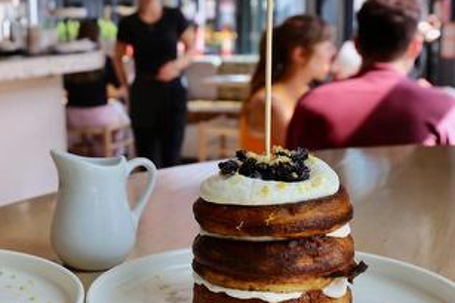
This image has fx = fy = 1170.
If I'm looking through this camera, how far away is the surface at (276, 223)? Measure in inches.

27.6

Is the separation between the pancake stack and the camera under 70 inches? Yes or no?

yes

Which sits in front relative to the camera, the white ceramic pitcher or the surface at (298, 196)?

surface at (298, 196)

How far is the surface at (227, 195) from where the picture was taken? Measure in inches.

28.2

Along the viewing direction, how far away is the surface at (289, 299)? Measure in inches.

27.8

